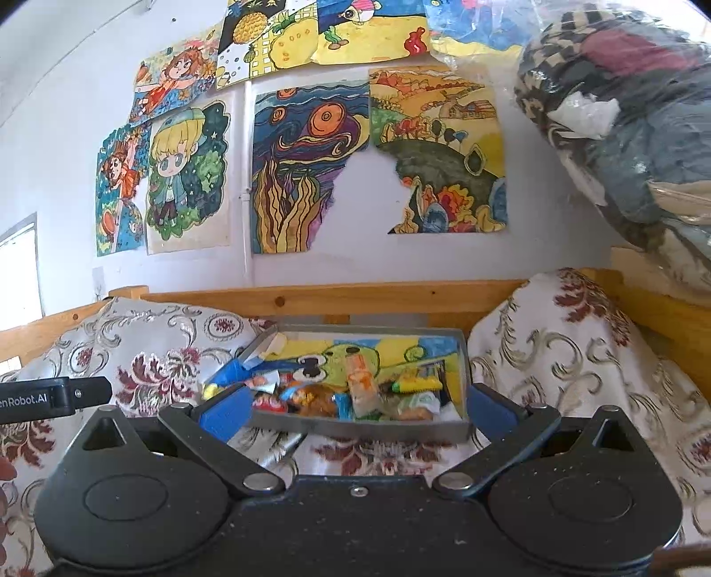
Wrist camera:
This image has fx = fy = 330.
Q1. How far into the scene is the spot at pixel (634,263), counting from the camera in inches? No need to be exact. Answer in JSON.
A1. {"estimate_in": 18}

Q2. depth from camera for the spot at pixel (473,128)
[inches] No need to be exact. Answer in JSON.
A2. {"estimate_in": 23}

Q3. From this vantage point, how far off is the spot at pixel (384,36) in inches? No need to be exact. Answer in JSON.
A3. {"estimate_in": 22}

Q4. Which is farther from the spot the photo was taken from, the spot at pixel (266,393) or the spot at pixel (491,205)? Answer in JSON.
A4. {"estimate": "spot at pixel (491,205)"}

Q5. Camera-wise, the spot at pixel (97,180) or the spot at pixel (331,555), which is closer? Answer in JSON.
A5. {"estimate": "spot at pixel (331,555)"}

Q6. how far apart the spot at pixel (331,555) and the spot at pixel (384,36)
[inches] No need to be exact. Answer in JSON.
A6. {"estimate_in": 32}

